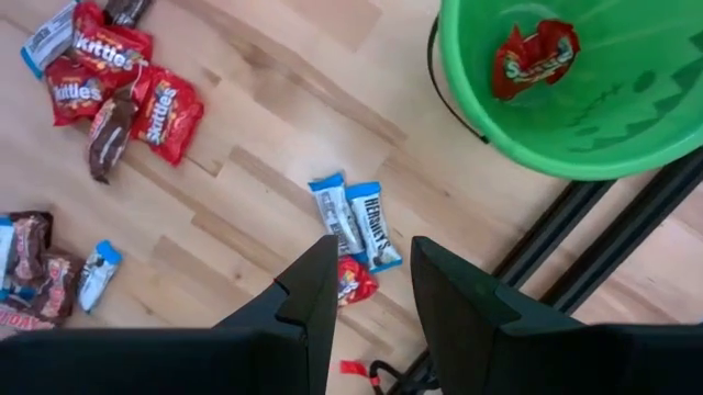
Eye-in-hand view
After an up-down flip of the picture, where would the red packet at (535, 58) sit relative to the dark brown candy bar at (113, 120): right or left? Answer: right
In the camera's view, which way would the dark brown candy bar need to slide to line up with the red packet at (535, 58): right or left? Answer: right
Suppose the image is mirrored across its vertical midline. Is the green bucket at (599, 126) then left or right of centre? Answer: left
